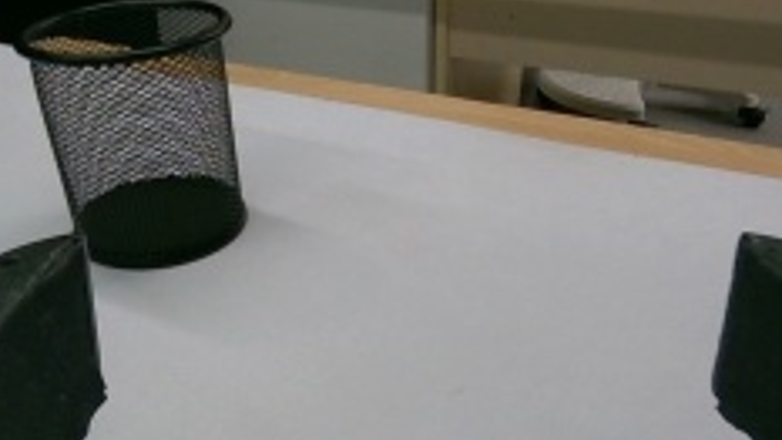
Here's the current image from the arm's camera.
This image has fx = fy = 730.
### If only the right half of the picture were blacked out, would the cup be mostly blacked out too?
No.

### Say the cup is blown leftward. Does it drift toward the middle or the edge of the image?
The edge.

